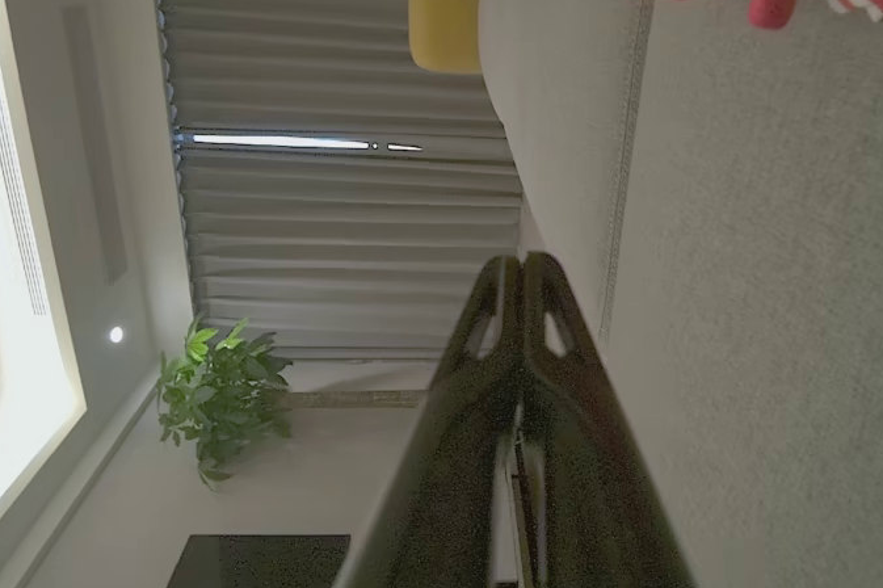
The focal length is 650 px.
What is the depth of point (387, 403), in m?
3.65
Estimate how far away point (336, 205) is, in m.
3.93
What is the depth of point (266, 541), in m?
2.82
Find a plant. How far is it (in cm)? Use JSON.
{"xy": [218, 382], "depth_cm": 328.0}
